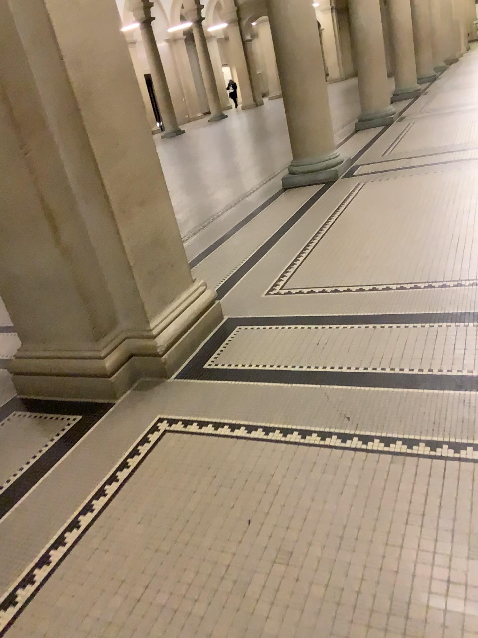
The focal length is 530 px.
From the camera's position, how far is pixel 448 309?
2.79 m

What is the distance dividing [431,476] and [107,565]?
1.11 meters

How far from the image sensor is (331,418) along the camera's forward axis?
2.21 m

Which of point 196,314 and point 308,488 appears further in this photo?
point 196,314

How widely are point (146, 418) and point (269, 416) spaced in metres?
0.60

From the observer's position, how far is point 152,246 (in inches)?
115

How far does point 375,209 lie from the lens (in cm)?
487

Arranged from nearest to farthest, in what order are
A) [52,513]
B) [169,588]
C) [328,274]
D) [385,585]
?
[385,585] < [169,588] < [52,513] < [328,274]

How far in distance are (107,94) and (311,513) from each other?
210 cm

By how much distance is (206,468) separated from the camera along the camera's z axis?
6.79ft

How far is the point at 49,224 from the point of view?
256 cm

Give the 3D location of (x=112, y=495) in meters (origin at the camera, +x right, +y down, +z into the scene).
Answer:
(-0.48, 0.71, 2.04)

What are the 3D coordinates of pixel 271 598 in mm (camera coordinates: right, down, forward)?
(95, 805, 1490)

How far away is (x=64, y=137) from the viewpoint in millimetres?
2500

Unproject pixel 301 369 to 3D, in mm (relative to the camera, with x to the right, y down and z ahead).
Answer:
(312, 279, 2600)

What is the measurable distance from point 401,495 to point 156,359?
1560 millimetres

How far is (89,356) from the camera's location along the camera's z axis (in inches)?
108

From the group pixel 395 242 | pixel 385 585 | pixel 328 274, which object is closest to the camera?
pixel 385 585

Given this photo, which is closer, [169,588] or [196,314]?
[169,588]

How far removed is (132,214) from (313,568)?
189cm

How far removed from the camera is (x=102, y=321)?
280 cm

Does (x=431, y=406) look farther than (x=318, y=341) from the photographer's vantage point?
No

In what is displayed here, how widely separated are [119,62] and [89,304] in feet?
4.00
